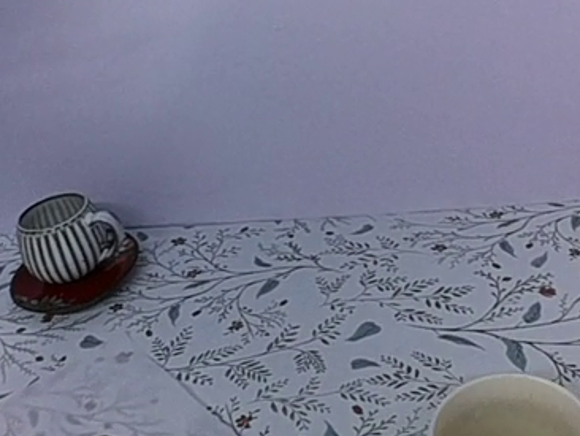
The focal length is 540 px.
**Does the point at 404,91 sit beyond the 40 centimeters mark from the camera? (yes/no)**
yes

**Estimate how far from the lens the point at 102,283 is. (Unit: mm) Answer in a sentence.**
The depth of the point at 102,283 is 552 millimeters.

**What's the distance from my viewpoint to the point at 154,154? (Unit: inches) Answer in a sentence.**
The estimated depth of the point at 154,154 from the camera is 24.4 inches.

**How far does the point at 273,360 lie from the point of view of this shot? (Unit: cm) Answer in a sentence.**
The point at 273,360 is at a depth of 44.0 centimeters.

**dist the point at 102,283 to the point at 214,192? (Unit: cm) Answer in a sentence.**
The distance of the point at 102,283 from the point at 214,192 is about 17.1 centimeters.

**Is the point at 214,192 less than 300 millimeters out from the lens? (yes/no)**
no

